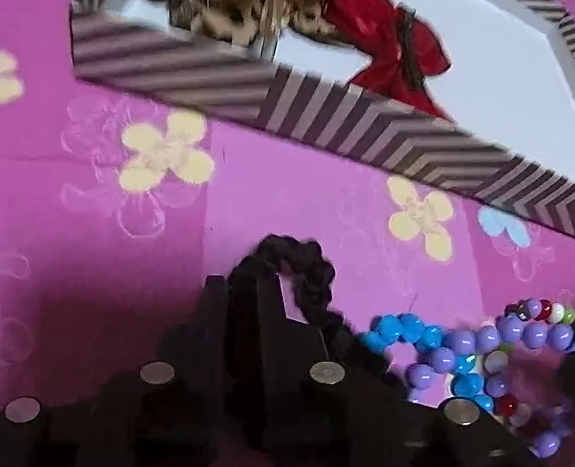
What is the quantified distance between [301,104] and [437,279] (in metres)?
0.088

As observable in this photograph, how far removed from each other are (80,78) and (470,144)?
15.9cm

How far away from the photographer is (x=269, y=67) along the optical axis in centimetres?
13.7

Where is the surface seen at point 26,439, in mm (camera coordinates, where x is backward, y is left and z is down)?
(-58, 43, 37)

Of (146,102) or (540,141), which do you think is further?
(540,141)

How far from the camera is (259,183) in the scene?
16.2cm

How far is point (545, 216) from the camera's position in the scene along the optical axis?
0.639 ft

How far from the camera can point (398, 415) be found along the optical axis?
0.071 metres

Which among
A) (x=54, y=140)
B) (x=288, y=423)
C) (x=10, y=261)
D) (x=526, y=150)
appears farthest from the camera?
(x=526, y=150)

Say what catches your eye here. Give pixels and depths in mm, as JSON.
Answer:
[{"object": "striped box", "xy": [371, 126], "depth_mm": 157}]

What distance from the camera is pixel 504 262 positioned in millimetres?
186

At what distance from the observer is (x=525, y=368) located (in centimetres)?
16.4

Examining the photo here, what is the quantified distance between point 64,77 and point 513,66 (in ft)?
0.950

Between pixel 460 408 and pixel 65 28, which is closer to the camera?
pixel 460 408

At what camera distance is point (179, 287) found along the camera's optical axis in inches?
5.35

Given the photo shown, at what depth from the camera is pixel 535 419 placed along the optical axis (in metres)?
0.153

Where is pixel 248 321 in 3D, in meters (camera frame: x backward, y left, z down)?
(-0.114, 0.010, 0.023)
